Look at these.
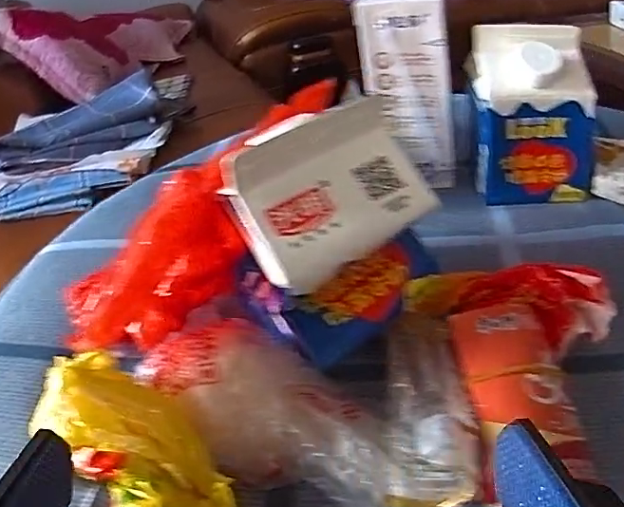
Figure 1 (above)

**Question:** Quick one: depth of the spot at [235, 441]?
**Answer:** 7.9in.

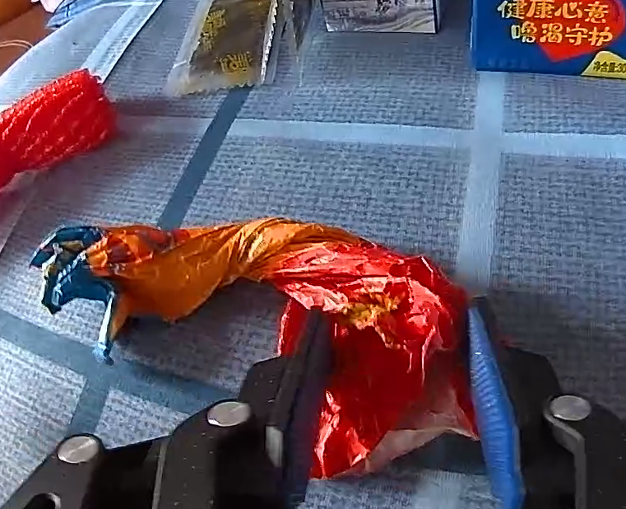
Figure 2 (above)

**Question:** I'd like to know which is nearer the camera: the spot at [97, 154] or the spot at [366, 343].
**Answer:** The spot at [366, 343].

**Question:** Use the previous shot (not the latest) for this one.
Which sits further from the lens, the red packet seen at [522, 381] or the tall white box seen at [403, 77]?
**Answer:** The tall white box.

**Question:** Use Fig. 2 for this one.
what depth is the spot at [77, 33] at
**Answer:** 10.7in.

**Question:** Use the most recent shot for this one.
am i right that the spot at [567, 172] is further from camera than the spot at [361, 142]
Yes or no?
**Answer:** No.

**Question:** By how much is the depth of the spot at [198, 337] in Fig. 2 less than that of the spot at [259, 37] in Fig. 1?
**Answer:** 63.9in.

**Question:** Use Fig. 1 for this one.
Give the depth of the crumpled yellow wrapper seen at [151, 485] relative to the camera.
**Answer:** 7.1in.

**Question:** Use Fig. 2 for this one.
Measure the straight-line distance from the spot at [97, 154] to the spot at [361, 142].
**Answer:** 4.7in.

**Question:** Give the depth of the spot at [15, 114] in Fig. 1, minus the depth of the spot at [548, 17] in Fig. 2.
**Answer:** 42.3in.

